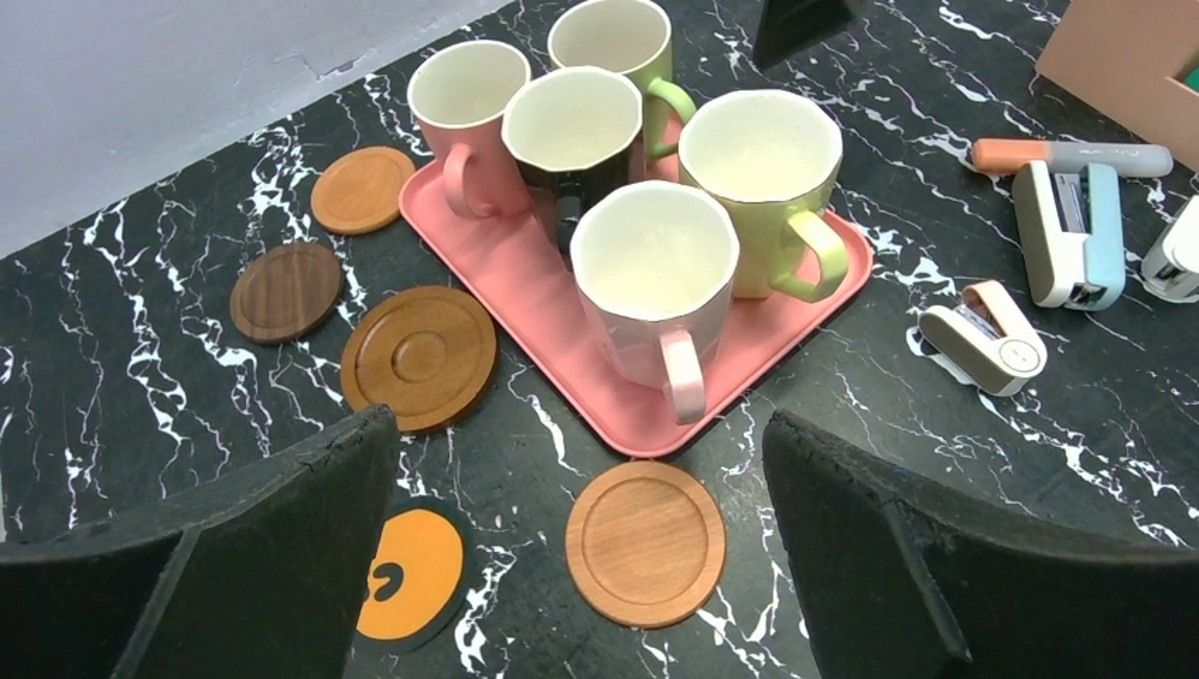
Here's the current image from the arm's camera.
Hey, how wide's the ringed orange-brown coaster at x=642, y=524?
8.7 cm
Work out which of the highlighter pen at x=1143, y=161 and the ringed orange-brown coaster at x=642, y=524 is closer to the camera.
The ringed orange-brown coaster
